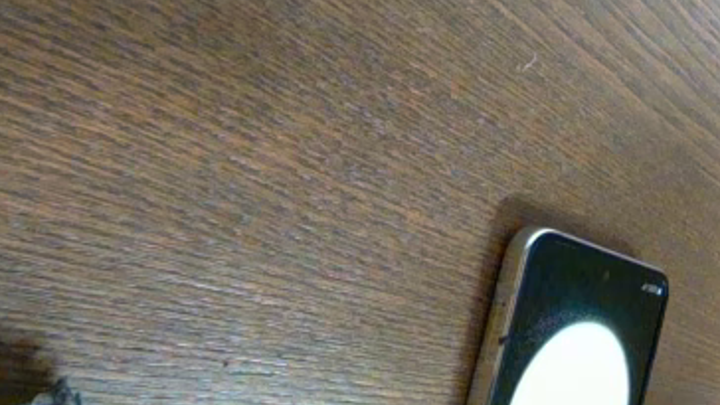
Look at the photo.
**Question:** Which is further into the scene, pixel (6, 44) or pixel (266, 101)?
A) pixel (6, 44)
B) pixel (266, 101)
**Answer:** B

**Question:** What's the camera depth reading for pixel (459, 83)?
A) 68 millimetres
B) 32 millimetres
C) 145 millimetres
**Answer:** C

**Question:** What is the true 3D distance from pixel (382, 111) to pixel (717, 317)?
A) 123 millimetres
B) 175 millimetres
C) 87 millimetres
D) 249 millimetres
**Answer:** B

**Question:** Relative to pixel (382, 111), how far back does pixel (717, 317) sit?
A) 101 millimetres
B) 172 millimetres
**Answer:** A

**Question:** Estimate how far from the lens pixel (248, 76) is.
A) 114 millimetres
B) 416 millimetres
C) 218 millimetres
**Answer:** A

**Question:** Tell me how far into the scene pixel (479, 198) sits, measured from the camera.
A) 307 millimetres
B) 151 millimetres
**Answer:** B

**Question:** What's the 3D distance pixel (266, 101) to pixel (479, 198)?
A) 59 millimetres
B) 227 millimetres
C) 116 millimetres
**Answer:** A

